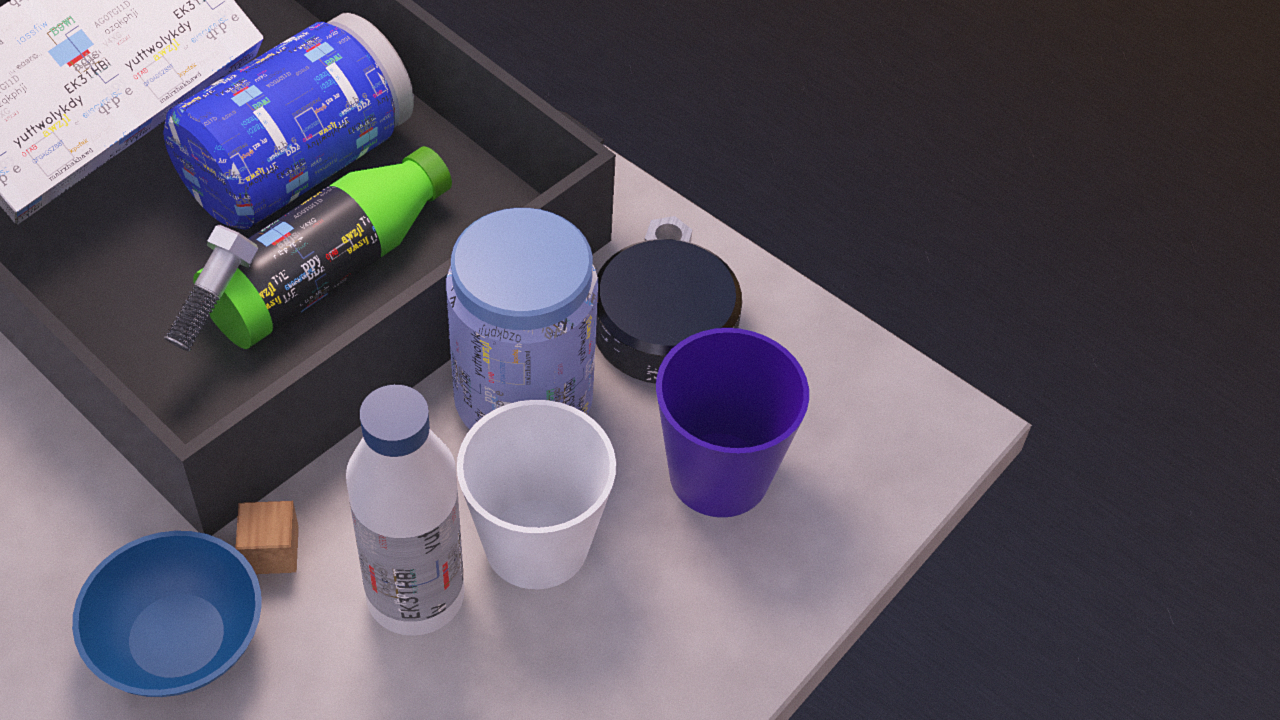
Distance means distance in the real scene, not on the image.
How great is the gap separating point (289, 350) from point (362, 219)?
85mm

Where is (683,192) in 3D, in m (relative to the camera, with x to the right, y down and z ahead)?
(0.059, -0.228, 2.333)

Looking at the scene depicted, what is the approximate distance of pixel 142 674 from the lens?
84.5 centimetres

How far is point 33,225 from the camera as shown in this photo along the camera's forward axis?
101.6 centimetres

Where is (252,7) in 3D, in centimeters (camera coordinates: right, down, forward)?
(-25.6, -23.3, 113.6)

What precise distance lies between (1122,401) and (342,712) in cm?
151.9

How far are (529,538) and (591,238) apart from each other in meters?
0.245

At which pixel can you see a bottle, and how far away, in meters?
[326, 244], 0.960 meters

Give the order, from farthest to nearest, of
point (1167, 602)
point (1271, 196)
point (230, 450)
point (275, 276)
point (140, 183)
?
point (1271, 196), point (1167, 602), point (140, 183), point (275, 276), point (230, 450)

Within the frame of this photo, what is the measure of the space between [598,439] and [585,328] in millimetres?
59

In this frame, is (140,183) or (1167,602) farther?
(1167,602)

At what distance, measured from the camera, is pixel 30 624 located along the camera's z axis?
865mm

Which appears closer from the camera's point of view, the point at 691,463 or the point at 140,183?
the point at 691,463

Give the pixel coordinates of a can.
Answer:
[661, 302]

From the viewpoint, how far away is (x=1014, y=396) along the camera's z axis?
215.4 centimetres

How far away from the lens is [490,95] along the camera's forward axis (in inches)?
40.33

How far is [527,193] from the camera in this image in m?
1.049

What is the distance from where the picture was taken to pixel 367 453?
769mm

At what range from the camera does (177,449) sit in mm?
842
